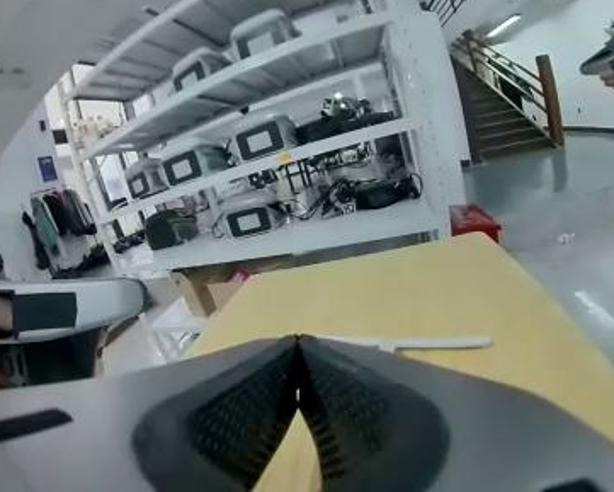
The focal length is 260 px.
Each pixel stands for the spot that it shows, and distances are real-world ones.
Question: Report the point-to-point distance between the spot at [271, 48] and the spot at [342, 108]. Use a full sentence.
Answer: The distance separating the spot at [271, 48] and the spot at [342, 108] is roughly 0.425 m.

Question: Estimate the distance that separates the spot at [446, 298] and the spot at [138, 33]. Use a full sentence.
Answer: The distance from the spot at [446, 298] to the spot at [138, 33] is 1.635 m.

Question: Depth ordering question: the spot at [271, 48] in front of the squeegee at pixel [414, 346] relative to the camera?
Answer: no

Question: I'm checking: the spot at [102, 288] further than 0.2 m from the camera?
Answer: no

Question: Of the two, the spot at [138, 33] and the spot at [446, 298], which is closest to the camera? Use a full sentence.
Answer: Of the spot at [138, 33] and the spot at [446, 298], the lower depth value goes to the spot at [446, 298].

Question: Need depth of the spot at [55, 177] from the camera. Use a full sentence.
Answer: The depth of the spot at [55, 177] is 3.724 m.

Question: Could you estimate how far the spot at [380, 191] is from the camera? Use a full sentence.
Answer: The depth of the spot at [380, 191] is 1.309 m.

